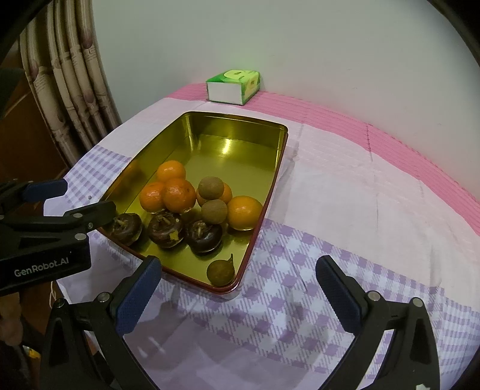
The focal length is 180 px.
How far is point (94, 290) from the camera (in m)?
0.15
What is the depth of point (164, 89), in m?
0.60
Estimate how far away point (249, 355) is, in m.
0.12
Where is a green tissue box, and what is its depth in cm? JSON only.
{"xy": [234, 87], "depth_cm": 36.5}
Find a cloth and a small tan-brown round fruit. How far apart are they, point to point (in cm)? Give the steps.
Cloth: pixel (355, 196), depth ≈ 23.0 cm
Small tan-brown round fruit: pixel (210, 186), depth ≈ 17.4 cm
Gap across the image ≈ 19.8 cm
Depth gap = 23.0 - 17.4 = 5.6 cm
Straight-line distance = sqrt(gap across the image^2 + depth gap^2) = sqrt(19.8^2 + 5.6^2) = 20.6 cm
